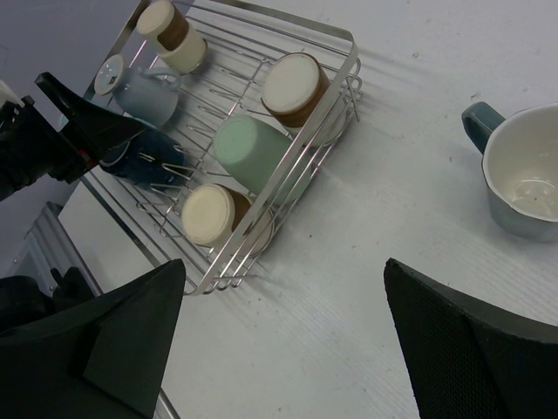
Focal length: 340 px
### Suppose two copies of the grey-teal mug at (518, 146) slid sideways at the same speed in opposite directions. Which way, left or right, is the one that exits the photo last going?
Left

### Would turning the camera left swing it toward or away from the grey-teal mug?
Away from

